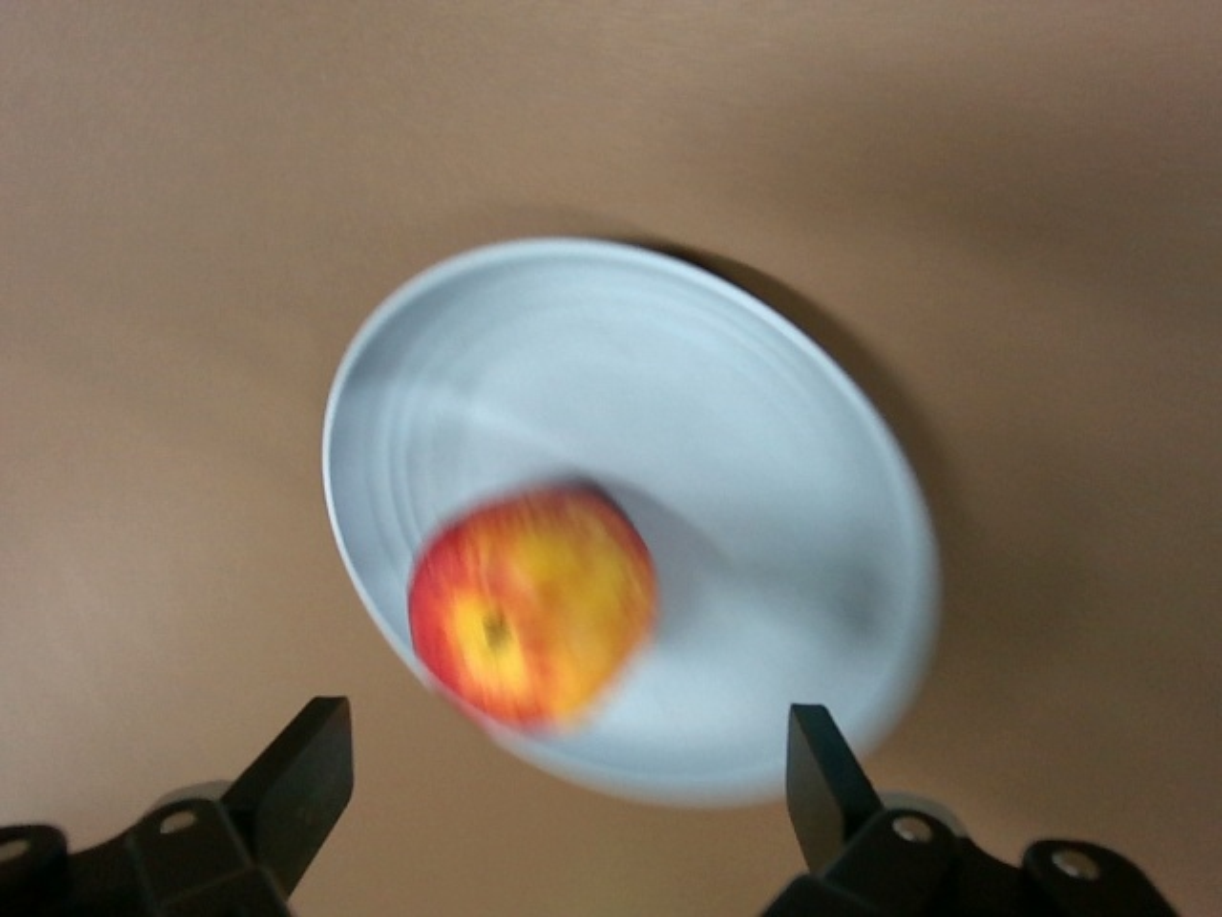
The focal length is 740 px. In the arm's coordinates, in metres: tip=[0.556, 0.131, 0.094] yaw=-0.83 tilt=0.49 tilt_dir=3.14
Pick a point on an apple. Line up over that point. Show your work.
Apple: at (531, 593)
Going straight down, the gripper lands at: (645, 605)
Error right in the picture ≈ -0.027 m
Error up in the picture ≈ 0.011 m
Picture right, in the arm's axes = (cos(yaw), sin(yaw)) = (cos(-0.83), sin(-0.83)) = (0.675, -0.738)
Picture up, in the arm's axes = (-sin(yaw), cos(yaw)) = (0.738, 0.675)
Move = error right × picture right + error up × picture up = -0.027 × (0.675, -0.738) + 0.011 × (0.738, 0.675) = (-0.010, 0.027) m
New position = tip + move = (0.556, 0.131) + (-0.010, 0.027) = (0.546, 0.158) m
Length of the move = √((-0.010)² + 0.027²) = 0.029 m
Lined up before the move (within 0.02 m)? 0.029 ≥ 0.02, so no
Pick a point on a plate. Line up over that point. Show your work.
Plate: at (537, 362)
Going straight down, the gripper lands at: (645, 605)
Error right in the picture ≈ -0.046 m
Error up in the picture ≈ 0.057 m
Picture right, in the arm's axes = (cos(yaw), sin(yaw)) = (cos(-0.83), sin(-0.83)) = (0.675, -0.738)
Picture up, in the arm's axes = (-sin(yaw), cos(yaw)) = (0.738, 0.675)
Move = error right × picture right + error up × picture up = -0.046 × (0.675, -0.738) + 0.057 × (0.738, 0.675) = (0.011, 0.072) m
New position = tip + move = (0.556, 0.131) + (0.011, 0.072) = (0.567, 0.203) m
Length of the move = √(0.011² + 0.072²) = 0.073 m
Lined up before the move (within 0.02 m)? 0.073 ≥ 0.02, so no
